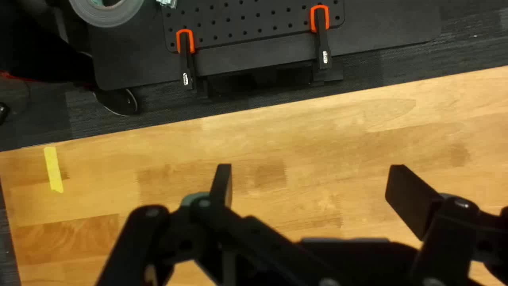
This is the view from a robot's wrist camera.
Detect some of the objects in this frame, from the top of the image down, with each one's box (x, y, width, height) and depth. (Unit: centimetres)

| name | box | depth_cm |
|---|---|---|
| black perforated board | [162, 0, 183, 52] | 52.7 |
| orange black clamp | [310, 5, 22, 66] | 48.5 |
| orange black clamp | [176, 29, 21, 61] | 52.1 |
| black shoe | [0, 102, 10, 23] | 136.5 |
| yellow tape strip | [44, 147, 20, 46] | 55.4 |

